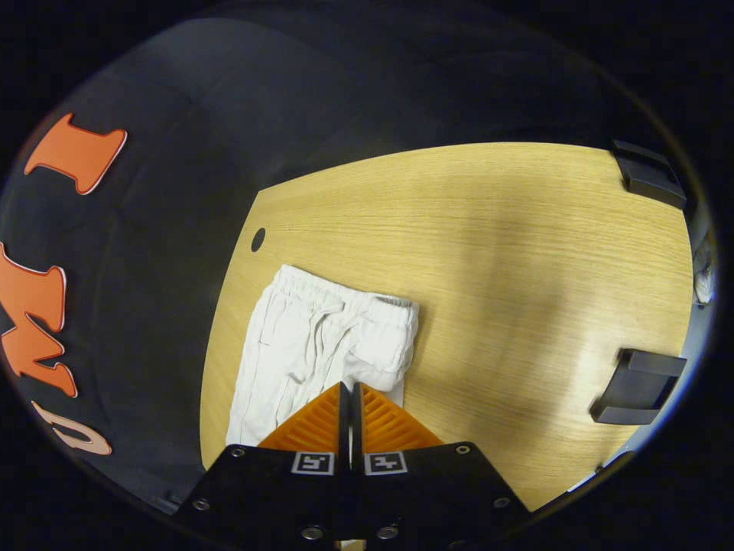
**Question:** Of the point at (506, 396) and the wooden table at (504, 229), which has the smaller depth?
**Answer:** The point at (506, 396) is closer to the camera.

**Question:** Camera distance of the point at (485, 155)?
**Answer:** The depth is 190 mm.

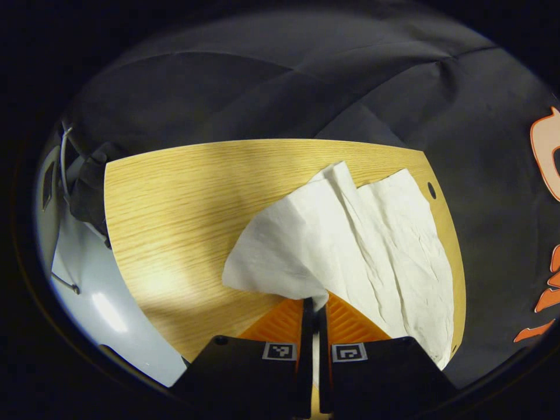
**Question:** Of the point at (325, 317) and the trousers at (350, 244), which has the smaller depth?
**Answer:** The point at (325, 317) is closer to the camera.

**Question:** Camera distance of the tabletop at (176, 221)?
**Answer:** The depth is 138 mm.

